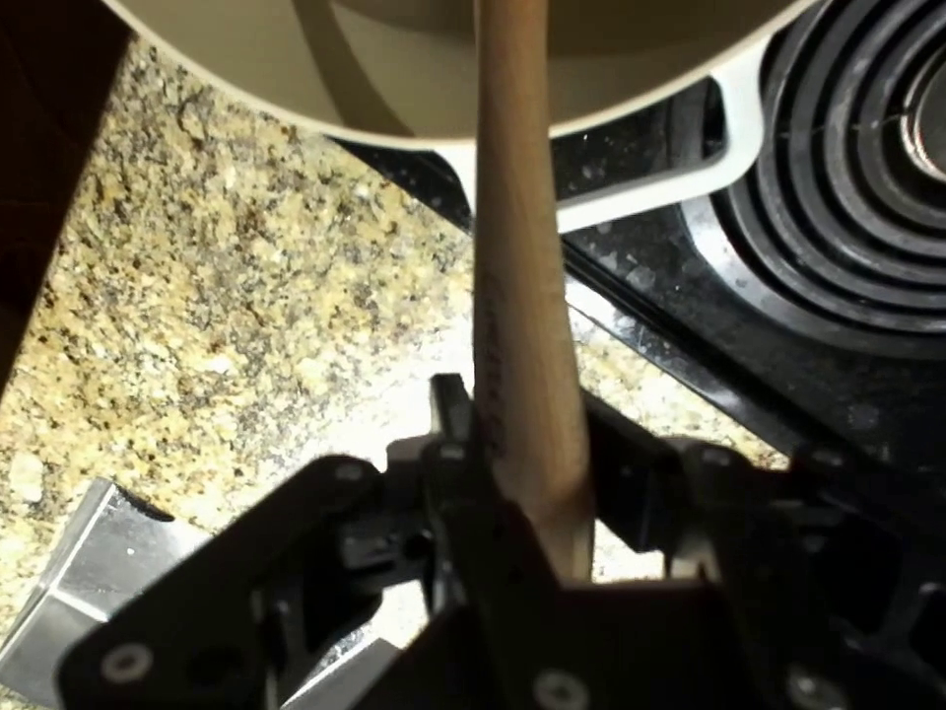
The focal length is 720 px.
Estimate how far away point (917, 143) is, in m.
0.272
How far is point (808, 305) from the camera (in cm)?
32.4
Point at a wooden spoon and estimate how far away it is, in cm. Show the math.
Pixel: (515, 217)
Edge pixels: (475, 296), (563, 288)
Size in pixels = √((563 - 475)² + (296 - 288)²) = 88 px
Physical size ≈ 1.8 cm
Depth = focal length · physical size / size in pixels = 720 · 1.8 / 88 = 14.7 cm
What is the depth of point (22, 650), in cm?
96.2
